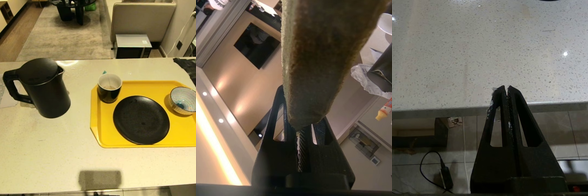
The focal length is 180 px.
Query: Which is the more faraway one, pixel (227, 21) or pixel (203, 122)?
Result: pixel (227, 21)
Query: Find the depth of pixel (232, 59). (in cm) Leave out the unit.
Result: 407
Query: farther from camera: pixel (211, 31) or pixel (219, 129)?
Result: pixel (211, 31)
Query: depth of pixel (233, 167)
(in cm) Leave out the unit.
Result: 276
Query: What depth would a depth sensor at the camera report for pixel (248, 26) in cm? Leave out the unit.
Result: 410
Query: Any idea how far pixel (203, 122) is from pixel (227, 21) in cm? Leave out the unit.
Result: 259
